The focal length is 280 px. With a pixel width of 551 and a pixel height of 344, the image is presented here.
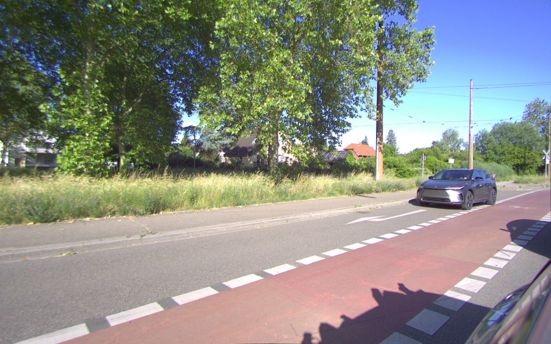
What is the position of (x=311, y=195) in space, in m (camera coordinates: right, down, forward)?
(1.76, 1.14, 12.69)

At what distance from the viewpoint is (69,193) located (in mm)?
7378

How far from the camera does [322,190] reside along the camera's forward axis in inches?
530

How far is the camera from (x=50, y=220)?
22.9ft

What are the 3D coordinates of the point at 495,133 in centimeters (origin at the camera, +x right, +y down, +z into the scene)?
(4067, -612, 5187)

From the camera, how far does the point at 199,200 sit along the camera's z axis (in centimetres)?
962

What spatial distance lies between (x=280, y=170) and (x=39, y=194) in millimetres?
10716

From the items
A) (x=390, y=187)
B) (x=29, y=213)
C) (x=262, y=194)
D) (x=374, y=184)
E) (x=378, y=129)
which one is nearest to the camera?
(x=29, y=213)

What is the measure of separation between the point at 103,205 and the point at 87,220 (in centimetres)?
84

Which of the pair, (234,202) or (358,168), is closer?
(234,202)

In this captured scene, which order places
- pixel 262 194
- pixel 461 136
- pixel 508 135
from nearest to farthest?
pixel 262 194, pixel 508 135, pixel 461 136

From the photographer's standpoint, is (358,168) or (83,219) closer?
(83,219)

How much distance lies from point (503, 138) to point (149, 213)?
209 ft

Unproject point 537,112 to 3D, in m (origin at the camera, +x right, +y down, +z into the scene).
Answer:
(56.65, -11.47, 60.62)

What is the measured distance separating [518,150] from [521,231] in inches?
2275

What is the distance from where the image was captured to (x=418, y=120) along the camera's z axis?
79.1 ft

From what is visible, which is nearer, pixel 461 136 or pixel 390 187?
pixel 390 187

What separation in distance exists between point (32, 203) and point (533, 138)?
2630 inches

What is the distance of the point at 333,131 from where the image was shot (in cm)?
1719

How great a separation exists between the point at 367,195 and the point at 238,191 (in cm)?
731

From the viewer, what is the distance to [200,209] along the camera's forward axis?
904 centimetres

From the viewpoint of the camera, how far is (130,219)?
745 cm

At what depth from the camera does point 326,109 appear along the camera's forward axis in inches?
707
